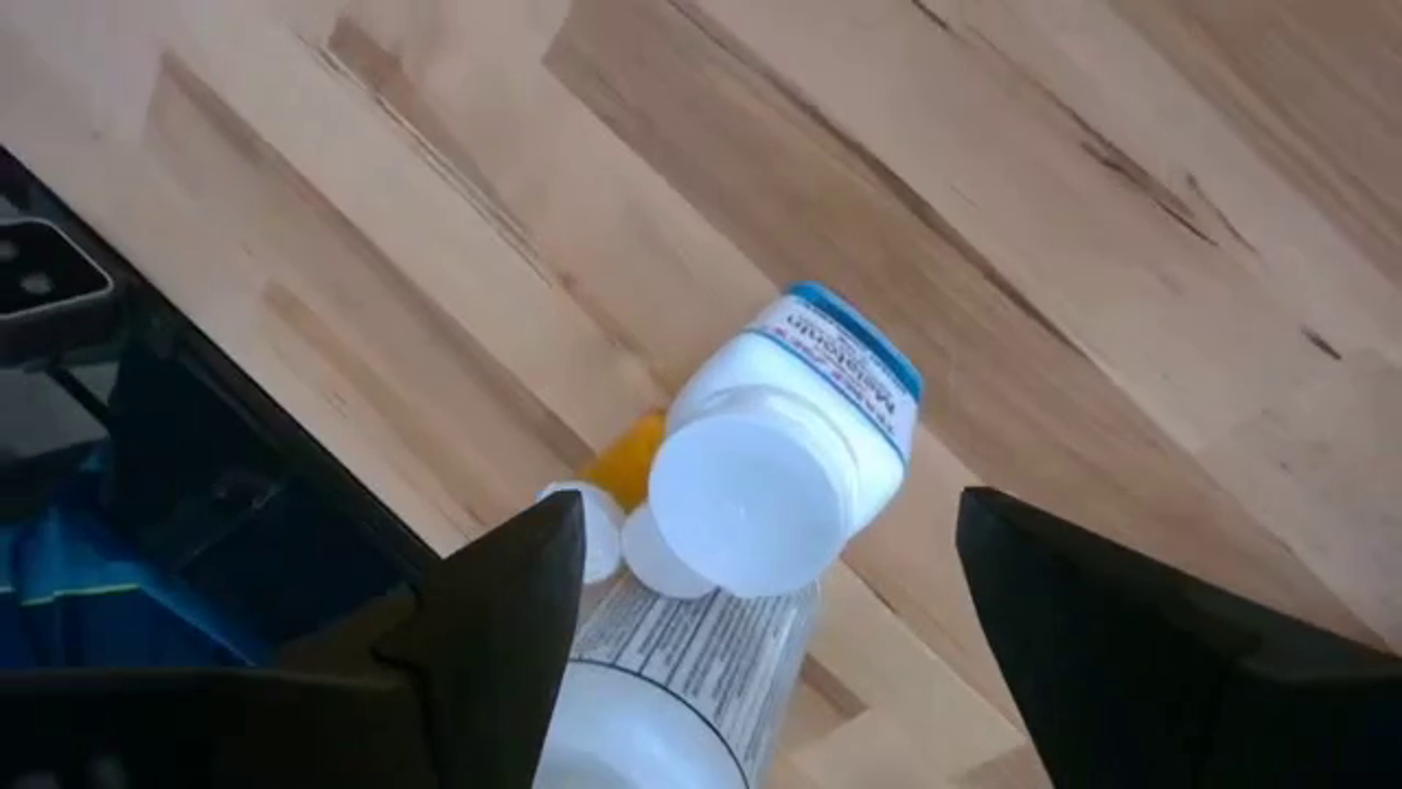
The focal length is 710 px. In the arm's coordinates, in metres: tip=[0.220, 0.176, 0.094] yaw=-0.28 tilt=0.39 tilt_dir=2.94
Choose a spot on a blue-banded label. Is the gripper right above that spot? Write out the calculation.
Blue-banded label: at (840, 360)
Going straight down, the gripper lands at: (812, 466)
Offset right in the picture ≈ -0.002 m
Offset up in the picture ≈ 0.013 m
Picture right, in the arm's axes = (cos(yaw), sin(yaw)) = (cos(-0.28), sin(-0.28)) = (0.961, -0.276)
Picture up, in the arm's axes = (-sin(yaw), cos(yaw)) = (0.276, 0.961)
Move = offset right · picture right + offset up · picture up = -0.002 · (0.961, -0.276) + 0.013 · (0.276, 0.961) = (0.002, 0.013) m
New position = tip + move = (0.220, 0.176) + (0.002, 0.013) = (0.222, 0.189) m
Length of the move = √(0.002² + 0.013²) = 0.013 m
Lined up (within 0.02 m)? 0.013 < 0.02, so yes
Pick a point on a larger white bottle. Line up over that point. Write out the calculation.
Larger white bottle: at (667, 656)
Going straight down, the gripper lands at: (812, 466)
Offset right in the picture ≈ -0.033 m
Offset up in the picture ≈ -0.056 m
Picture right, in the arm's axes = (cos(yaw), sin(yaw)) = (cos(-0.28), sin(-0.28)) = (0.961, -0.276)
Picture up, in the arm's axes = (-sin(yaw), cos(yaw)) = (0.276, 0.961)
Move = offset right · picture right + offset up · picture up = -0.033 · (0.961, -0.276) + (-0.056) · (0.276, 0.961) = (-0.047, -0.045) m
New position = tip + move = (0.220, 0.176) + (-0.047, -0.045) = (0.173, 0.131) m
Length of the move = √((-0.047)² + (-0.045)²) = 0.065 m
Already lined up (within 0.02 m)? 0.065 ≥ 0.02, so no
